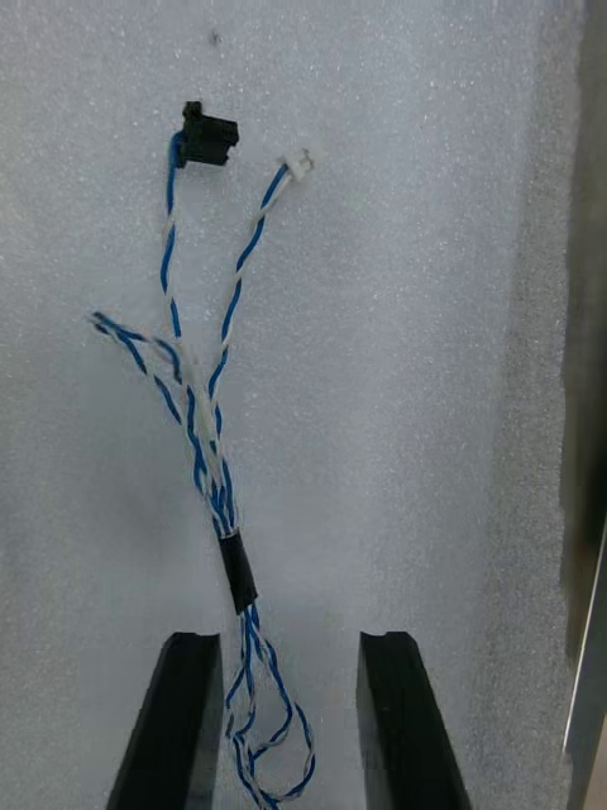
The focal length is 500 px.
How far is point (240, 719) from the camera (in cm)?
13.7
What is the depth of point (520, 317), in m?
0.121
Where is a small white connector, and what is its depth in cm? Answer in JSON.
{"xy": [304, 161], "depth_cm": 10.2}
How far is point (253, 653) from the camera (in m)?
0.132
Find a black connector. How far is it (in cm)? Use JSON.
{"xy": [201, 139], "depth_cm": 9.3}
